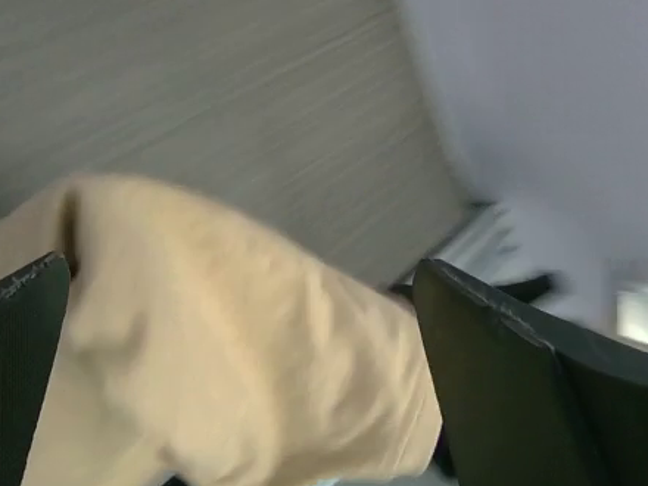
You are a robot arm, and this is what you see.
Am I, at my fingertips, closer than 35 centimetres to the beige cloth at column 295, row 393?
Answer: Yes.
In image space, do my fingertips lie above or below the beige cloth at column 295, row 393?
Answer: Above.
